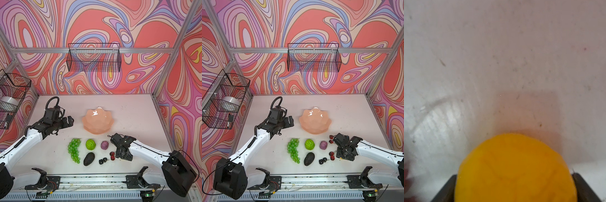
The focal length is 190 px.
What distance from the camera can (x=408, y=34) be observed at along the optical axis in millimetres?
82

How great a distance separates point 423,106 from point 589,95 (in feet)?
0.272

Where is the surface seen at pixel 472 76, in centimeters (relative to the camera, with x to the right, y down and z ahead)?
(-1.5, -1.1, 8.9)

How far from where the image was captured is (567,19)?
77 millimetres

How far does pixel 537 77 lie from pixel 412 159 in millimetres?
81

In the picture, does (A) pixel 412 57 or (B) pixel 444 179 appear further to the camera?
(B) pixel 444 179

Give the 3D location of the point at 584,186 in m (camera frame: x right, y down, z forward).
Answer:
(0.035, 0.035, 0.085)

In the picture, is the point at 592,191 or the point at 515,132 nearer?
the point at 592,191

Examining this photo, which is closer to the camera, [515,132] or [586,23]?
[586,23]

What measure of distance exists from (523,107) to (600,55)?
0.044m

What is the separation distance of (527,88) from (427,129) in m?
0.056

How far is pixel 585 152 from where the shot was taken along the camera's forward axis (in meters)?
0.106

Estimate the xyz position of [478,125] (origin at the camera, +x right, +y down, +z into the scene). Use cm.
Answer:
(-1.3, 1.2, 10.1)

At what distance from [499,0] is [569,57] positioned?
4.0cm

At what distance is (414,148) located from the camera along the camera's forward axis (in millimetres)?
108

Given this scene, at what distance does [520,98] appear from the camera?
94 millimetres

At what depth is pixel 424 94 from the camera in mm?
94

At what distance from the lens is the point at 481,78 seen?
0.090 meters

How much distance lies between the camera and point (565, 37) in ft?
0.263

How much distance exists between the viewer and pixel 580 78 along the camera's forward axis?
0.088m

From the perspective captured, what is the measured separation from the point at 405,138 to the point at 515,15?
82mm
